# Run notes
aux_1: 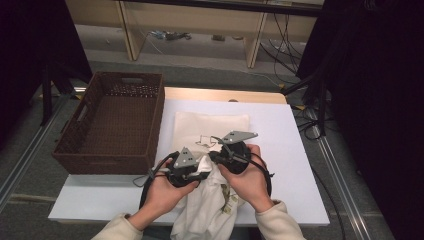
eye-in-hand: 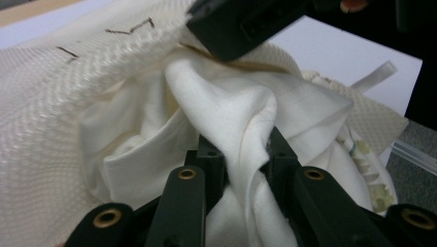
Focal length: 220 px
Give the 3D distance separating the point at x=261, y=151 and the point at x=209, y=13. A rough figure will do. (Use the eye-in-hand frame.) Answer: 0.06 m
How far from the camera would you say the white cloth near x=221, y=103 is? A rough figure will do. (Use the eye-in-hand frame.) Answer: 0.09 m
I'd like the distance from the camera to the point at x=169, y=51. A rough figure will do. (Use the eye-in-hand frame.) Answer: 0.09 m
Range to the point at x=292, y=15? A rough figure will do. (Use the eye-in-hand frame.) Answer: 0.09 m
